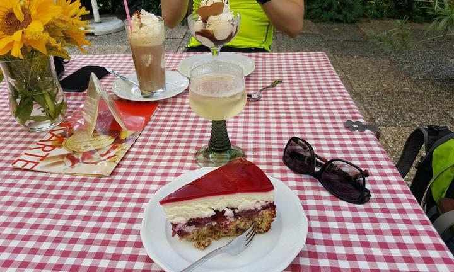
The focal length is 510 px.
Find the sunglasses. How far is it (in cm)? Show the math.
Pixel: (328, 171)
Opposite edges: (285, 147), (370, 196)
Apparent span = sqrt((370 - 285)^2 + (196 - 147)^2) = 98 px
Physical span: about 13.1 cm
Distance from the camera = focal length * physical span / apparent span = 510 * 13.1 / 98 = 68.2 cm
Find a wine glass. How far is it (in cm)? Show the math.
Pixel: (217, 108)
Opposite edges: (217, 63), (218, 165)
Apparent span = sqrt((218 - 217)^2 + (165 - 63)^2) = 102 px
Physical span: about 13.9 cm
Distance from the camera = focal length * physical span / apparent span = 510 * 13.9 / 102 = 69.5 cm
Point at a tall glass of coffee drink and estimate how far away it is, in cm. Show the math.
Pixel: (147, 51)
Opposite edges: (142, 9), (152, 94)
Apparent span = sqrt((152 - 142)^2 + (94 - 9)^2) = 86 px
Physical span: about 14.8 cm
Distance from the camera = focal length * physical span / apparent span = 510 * 14.8 / 86 = 87.8 cm
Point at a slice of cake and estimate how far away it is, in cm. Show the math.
Pixel: (221, 204)
Opposite edges: (168, 219), (273, 187)
Apparent span = sqrt((273 - 168)^2 + (219 - 187)^2) = 110 px
Physical span: about 13.0 cm
Distance from the camera = focal length * physical span / apparent span = 510 * 13.0 / 110 = 60.3 cm
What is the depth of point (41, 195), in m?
0.675
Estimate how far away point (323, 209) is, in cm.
64.3
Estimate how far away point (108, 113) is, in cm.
77.6
